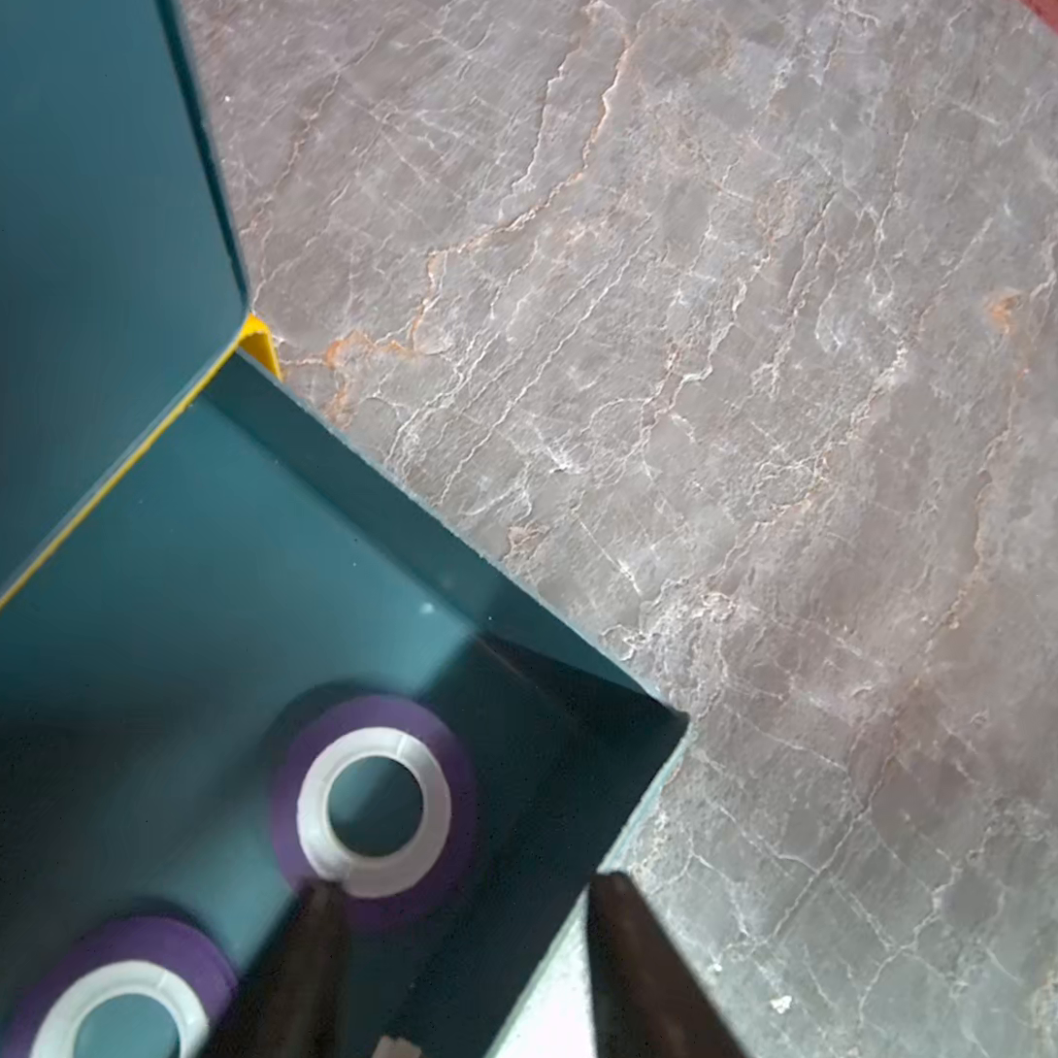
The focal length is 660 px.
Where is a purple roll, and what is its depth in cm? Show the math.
Location: (399, 886)
Endpoints: (271, 812), (476, 812)
Size in pixels = 476 − 271 = 205 px
True size ≈ 5.6 cm
Distance from the camera = focal length × true size / size in pixels = 660 × 5.6 / 205 = 18.0 cm
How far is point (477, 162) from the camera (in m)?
0.243
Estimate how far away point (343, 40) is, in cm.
24.8
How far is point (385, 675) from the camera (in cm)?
19.0
